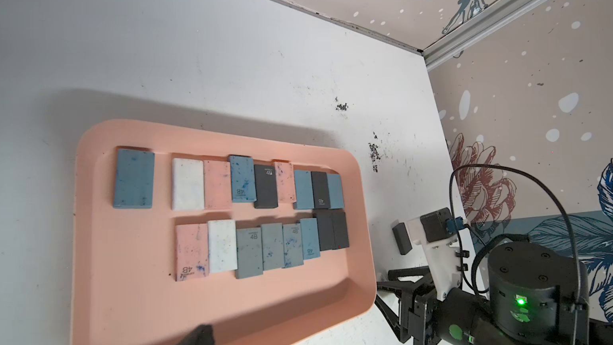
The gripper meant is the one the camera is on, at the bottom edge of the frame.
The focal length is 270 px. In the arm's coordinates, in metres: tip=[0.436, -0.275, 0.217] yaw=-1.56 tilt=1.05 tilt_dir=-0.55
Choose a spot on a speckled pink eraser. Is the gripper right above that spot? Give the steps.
Speckled pink eraser: at (191, 233)
Where the gripper would land: (188, 309)
Error right in the image ≈ -0.011 m
Error up in the image ≈ 0.059 m
Image right, in the arm's axes = (cos(yaw), sin(yaw)) = (cos(-1.56), sin(-1.56)) = (0.011, -1.000)
Image up, in the arm's axes = (-sin(yaw), cos(yaw)) = (1.000, 0.011)
Move = error right × image right + error up × image up = -0.011 × (0.011, -1.000) + 0.059 × (1.000, 0.011) = (0.059, 0.012) m
New position = tip + move = (0.436, -0.275) + (0.059, 0.012) = (0.495, -0.263) m
Length of the move = √(0.059² + 0.012²) = 0.060 m
Lined up (within 0.02 m)? 0.060 ≥ 0.02, so no
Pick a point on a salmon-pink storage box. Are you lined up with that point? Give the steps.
Salmon-pink storage box: at (135, 311)
Where the gripper would land: (188, 309)
Error right in the image ≈ -0.037 m
Error up in the image ≈ 0.000 m
Image right, in the arm's axes = (cos(yaw), sin(yaw)) = (cos(-1.56), sin(-1.56)) = (0.011, -1.000)
Image up, in the arm's axes = (-sin(yaw), cos(yaw)) = (1.000, 0.011)
Move = error right × image right + error up × image up = -0.037 × (0.011, -1.000) + 0.000 × (1.000, 0.011) = (0.000, 0.037) m
New position = tip + move = (0.436, -0.275) + (0.000, 0.037) = (0.436, -0.238) m
Length of the move = √(0.000² + 0.037²) = 0.037 m
Lined up (within 0.02 m)? 0.037 ≥ 0.02, so no
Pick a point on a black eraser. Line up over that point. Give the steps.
Black eraser: at (265, 202)
Where the gripper would land: (188, 309)
Error right in the image ≈ 0.054 m
Error up in the image ≈ 0.098 m
Image right, in the arm's axes = (cos(yaw), sin(yaw)) = (cos(-1.56), sin(-1.56)) = (0.011, -1.000)
Image up, in the arm's axes = (-sin(yaw), cos(yaw)) = (1.000, 0.011)
Move = error right × image right + error up × image up = 0.054 × (0.011, -1.000) + 0.098 × (1.000, 0.011) = (0.099, -0.053) m
New position = tip + move = (0.436, -0.275) + (0.099, -0.053) = (0.535, -0.328) m
Length of the move = √(0.099² + (-0.053)²) = 0.112 m
Lined up before moving (within 0.02 m)? 0.112 ≥ 0.02, so no
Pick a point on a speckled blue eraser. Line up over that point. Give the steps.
Speckled blue eraser: at (133, 193)
Where the gripper would land: (188, 309)
Error right in the image ≈ -0.058 m
Error up in the image ≈ 0.083 m
Image right, in the arm's axes = (cos(yaw), sin(yaw)) = (cos(-1.56), sin(-1.56)) = (0.011, -1.000)
Image up, in the arm's axes = (-sin(yaw), cos(yaw)) = (1.000, 0.011)
Move = error right × image right + error up × image up = -0.058 × (0.011, -1.000) + 0.083 × (1.000, 0.011) = (0.082, 0.059) m
New position = tip + move = (0.436, -0.275) + (0.082, 0.059) = (0.518, -0.216) m
Length of the move = √(0.082² + 0.059²) = 0.101 m
Lined up before moving (within 0.02 m)? 0.101 ≥ 0.02, so no
